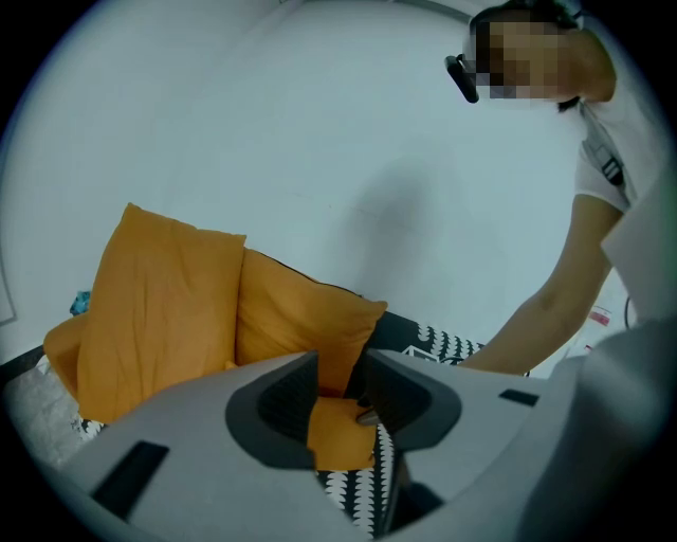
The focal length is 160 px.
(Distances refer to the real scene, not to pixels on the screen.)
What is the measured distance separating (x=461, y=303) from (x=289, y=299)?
0.60 m

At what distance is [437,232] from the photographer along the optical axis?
482 millimetres

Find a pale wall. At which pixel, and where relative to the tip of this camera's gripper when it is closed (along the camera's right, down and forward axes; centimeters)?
[317,128], offset (-8.8, -58.5, 35.9)

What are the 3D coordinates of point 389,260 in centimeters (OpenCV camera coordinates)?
(17.0, -3.7, 52.2)

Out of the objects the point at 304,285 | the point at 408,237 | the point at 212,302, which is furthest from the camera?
the point at 408,237

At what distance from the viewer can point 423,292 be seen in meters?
0.52

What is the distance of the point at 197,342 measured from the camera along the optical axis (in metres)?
0.25

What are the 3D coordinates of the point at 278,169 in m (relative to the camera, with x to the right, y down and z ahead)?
(-0.227, -0.383, 0.516)

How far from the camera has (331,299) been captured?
41.1cm

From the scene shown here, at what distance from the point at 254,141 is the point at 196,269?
1.870 ft

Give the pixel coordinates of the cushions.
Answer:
(159,306)

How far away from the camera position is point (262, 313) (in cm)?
38.1

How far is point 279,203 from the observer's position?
1.766 feet

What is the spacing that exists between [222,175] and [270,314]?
2.142 feet

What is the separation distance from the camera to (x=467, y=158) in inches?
16.14

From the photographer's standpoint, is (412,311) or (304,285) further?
(412,311)

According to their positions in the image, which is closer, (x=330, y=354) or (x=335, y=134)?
(x=330, y=354)

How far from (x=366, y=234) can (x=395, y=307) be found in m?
0.28

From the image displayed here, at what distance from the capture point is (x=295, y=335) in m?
0.36
